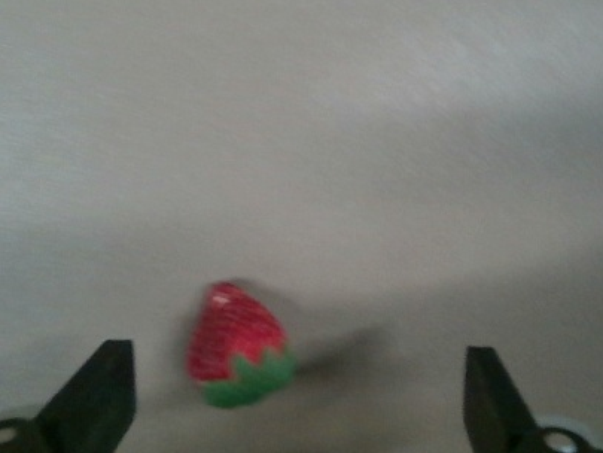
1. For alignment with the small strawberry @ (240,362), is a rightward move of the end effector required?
No
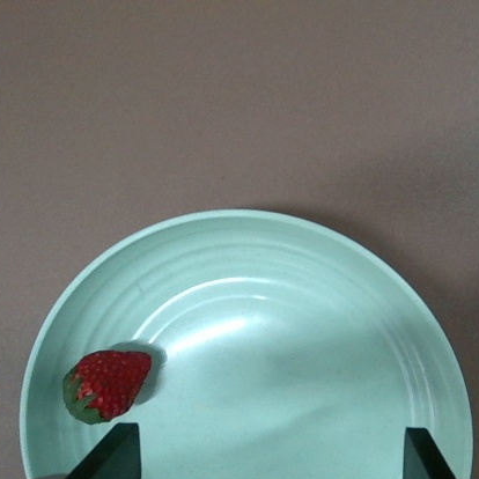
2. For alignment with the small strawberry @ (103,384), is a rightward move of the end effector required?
No
